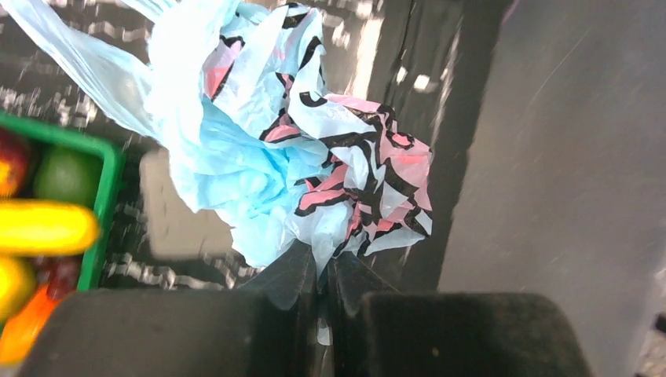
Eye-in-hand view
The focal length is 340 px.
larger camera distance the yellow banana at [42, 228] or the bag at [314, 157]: The yellow banana.
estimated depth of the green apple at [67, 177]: 13.3 inches.
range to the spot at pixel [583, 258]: 19.8 inches.
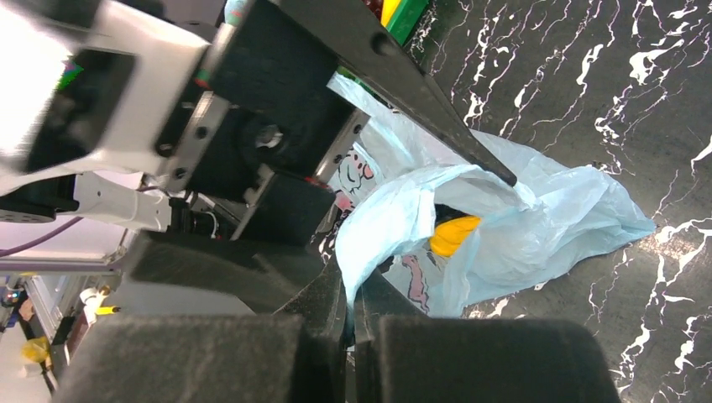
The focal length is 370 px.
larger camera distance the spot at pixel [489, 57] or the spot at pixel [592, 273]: The spot at pixel [489, 57].
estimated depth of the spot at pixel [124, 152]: 5.4 inches.
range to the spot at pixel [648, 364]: 14.5 inches.
